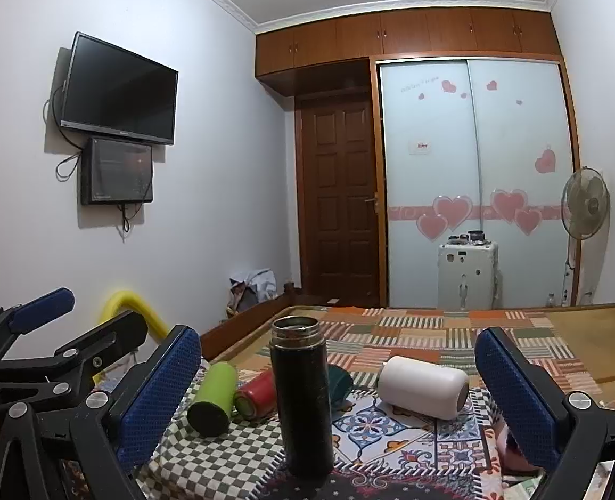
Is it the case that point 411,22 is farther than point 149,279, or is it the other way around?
point 411,22

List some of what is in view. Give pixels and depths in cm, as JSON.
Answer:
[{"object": "black cup", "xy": [302, 398], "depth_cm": 33.4}, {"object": "white cup", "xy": [423, 387], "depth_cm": 43.9}]

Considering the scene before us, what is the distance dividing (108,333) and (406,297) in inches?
95.69

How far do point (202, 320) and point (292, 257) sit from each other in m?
1.485

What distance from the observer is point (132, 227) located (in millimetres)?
1490

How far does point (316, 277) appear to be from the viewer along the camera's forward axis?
3.291 metres

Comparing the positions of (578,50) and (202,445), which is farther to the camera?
(578,50)

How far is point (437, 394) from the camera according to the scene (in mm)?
421

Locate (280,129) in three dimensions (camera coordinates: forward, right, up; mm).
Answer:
(3101, -277, 1180)

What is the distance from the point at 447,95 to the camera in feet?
6.816

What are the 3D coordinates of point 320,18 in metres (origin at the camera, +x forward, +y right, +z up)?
(2.268, 0.066, 1.934)

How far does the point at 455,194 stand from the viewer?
2167mm

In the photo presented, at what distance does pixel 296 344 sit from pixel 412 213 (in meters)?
2.154

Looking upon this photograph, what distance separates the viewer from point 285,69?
2.467 meters

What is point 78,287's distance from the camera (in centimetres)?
117.9

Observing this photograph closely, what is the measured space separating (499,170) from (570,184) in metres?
0.654

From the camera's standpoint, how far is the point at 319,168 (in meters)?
3.141

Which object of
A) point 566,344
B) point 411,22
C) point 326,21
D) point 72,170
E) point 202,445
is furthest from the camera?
point 326,21
